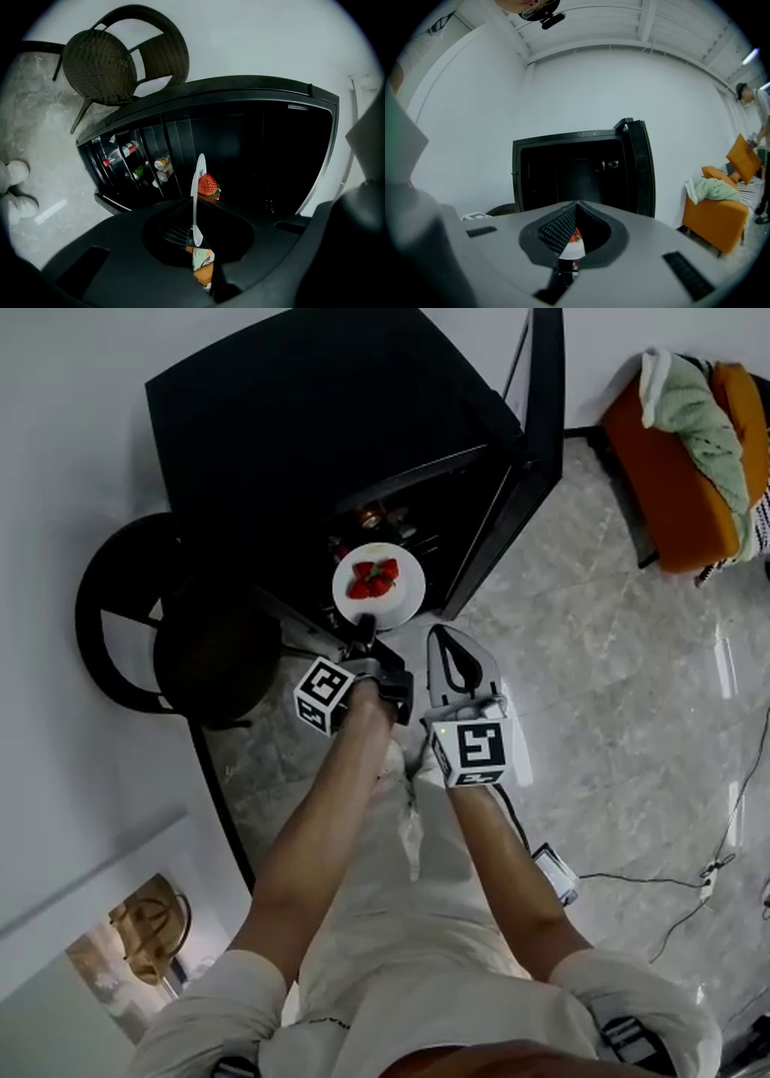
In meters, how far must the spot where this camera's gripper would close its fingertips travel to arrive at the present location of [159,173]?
0.373

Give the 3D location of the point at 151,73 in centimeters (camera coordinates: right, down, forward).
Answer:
(-23.9, -46.0, 39.5)

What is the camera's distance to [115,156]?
387 mm

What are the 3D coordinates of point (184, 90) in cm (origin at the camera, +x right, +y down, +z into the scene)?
(-1.2, -8.5, 10.8)

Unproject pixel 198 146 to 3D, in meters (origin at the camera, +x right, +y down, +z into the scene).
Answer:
(0.026, -0.036, 0.456)

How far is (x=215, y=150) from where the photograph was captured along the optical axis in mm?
447

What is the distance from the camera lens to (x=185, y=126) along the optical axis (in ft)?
1.303

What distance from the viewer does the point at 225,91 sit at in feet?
0.322

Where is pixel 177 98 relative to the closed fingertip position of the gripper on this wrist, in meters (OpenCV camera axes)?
(-0.030, -0.130, 0.005)

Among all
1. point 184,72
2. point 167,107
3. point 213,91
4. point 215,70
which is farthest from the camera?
point 215,70

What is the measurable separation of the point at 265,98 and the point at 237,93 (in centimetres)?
3.8

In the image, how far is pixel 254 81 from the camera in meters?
0.084

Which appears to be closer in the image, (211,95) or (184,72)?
(211,95)

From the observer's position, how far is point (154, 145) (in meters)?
0.494

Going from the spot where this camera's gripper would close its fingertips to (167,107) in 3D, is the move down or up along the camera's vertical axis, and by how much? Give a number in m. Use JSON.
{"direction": "up", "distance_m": 0.121}

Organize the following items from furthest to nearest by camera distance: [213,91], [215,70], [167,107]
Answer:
[215,70] → [167,107] → [213,91]

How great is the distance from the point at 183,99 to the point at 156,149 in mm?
437

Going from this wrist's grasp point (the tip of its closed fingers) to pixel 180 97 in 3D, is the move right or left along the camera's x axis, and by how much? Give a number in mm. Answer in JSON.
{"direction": "left", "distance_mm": 26}

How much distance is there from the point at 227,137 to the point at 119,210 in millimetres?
621

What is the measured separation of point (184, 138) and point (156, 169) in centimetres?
21.5

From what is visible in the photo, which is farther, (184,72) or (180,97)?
(184,72)

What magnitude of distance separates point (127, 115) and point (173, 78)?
1.360 ft

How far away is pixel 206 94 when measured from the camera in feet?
0.345

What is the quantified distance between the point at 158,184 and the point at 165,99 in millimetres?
241

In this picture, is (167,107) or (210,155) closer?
(167,107)

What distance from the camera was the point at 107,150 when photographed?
14.96 inches

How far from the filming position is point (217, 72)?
0.520 metres
